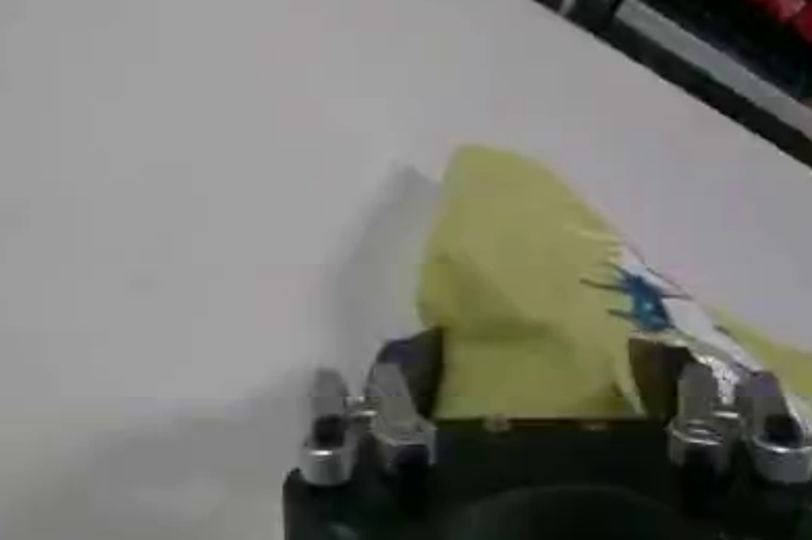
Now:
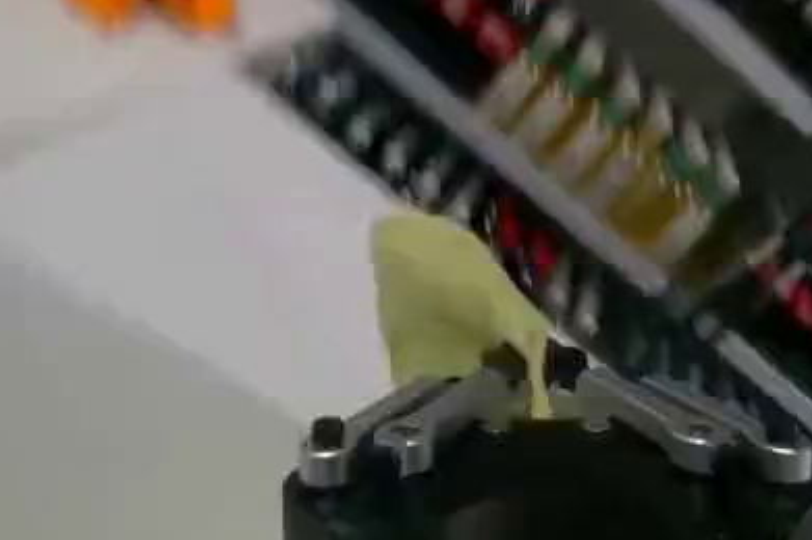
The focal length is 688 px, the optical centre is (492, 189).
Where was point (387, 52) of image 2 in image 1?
out of view
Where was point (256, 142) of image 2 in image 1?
out of view
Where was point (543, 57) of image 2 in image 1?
out of view
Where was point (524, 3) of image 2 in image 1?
out of view
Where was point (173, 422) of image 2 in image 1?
out of view
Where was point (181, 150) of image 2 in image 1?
out of view
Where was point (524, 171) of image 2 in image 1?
out of view
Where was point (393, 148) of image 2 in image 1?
out of view
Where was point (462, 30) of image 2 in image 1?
out of view
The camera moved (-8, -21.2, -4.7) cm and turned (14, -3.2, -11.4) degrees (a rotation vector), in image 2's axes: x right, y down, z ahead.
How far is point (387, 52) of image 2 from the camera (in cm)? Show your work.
Match in image 1: out of view, so can't triangulate
Estimated depth: about 102.1 cm
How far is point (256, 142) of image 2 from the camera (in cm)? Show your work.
Match in image 1: out of view, so can't triangulate
Estimated depth: about 51.1 cm
